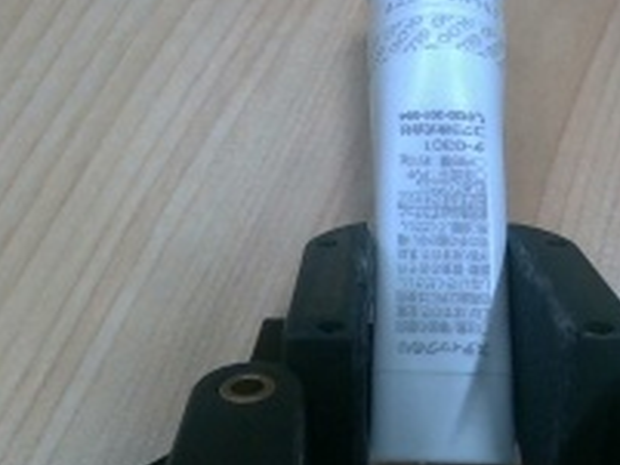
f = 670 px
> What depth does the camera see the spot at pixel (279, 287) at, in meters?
0.118 m
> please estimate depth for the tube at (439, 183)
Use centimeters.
9.1 cm
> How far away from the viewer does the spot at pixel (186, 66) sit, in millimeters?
143 mm
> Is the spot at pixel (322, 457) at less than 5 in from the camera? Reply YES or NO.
YES
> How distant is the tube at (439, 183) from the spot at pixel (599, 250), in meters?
0.039 m
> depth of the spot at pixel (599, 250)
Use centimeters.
11.1 cm
